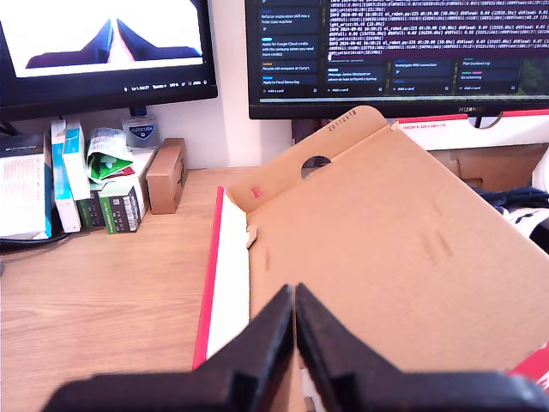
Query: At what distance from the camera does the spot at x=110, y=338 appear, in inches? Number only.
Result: 12.7
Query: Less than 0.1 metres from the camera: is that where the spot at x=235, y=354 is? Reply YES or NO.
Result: YES
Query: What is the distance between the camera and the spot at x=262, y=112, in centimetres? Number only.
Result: 51.0
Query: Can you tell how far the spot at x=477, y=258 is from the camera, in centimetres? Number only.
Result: 23.3
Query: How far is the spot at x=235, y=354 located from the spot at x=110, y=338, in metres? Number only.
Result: 0.279
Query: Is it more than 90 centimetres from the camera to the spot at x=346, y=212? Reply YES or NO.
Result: NO
